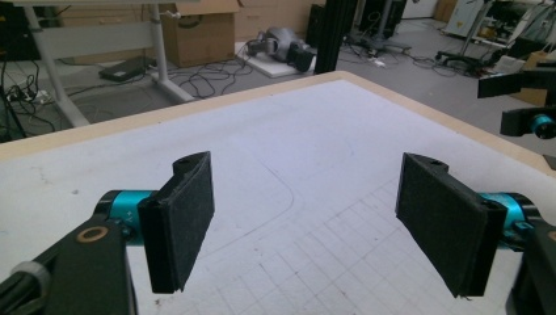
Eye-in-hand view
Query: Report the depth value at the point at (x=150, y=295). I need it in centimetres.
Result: 20.8 centimetres
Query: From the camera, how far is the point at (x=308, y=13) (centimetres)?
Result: 313.8 centimetres
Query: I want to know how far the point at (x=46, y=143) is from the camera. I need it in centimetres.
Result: 34.4 centimetres
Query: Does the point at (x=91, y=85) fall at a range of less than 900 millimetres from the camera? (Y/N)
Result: N
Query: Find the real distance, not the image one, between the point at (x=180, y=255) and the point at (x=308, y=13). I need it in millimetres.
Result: 3482 millimetres
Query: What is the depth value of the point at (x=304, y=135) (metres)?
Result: 0.413 metres
